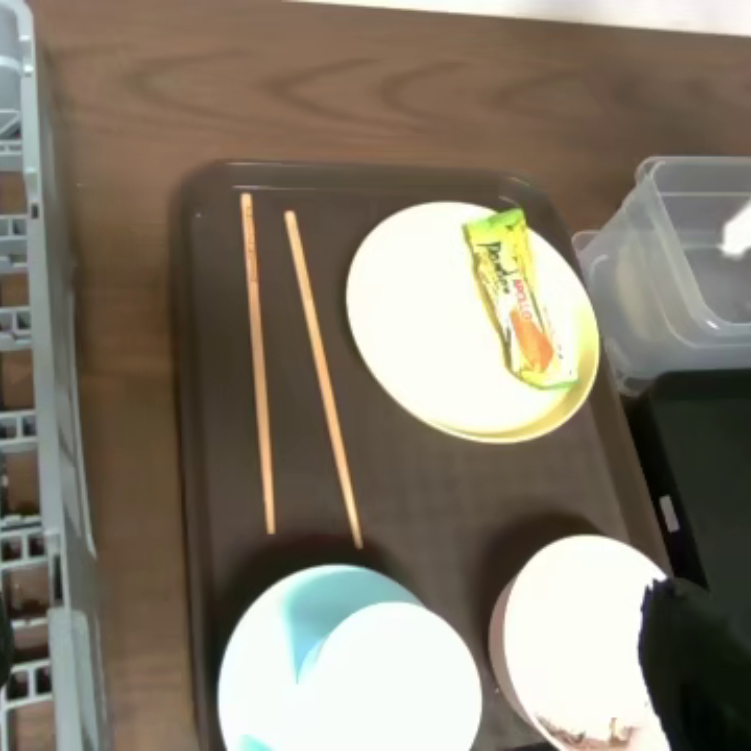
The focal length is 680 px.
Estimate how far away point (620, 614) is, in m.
0.396
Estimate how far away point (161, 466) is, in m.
0.402
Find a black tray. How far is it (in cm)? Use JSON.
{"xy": [466, 503], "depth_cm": 43.0}
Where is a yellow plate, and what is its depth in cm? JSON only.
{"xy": [424, 332], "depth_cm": 47.1}
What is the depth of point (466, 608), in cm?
40.4
